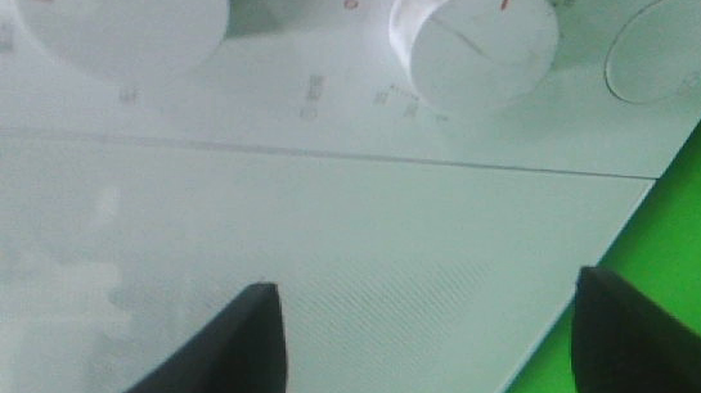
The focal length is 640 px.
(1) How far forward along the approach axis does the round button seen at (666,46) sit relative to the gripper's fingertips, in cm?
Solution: about 7.3 cm
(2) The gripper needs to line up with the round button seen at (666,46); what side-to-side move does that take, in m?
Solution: 0.071 m to the right
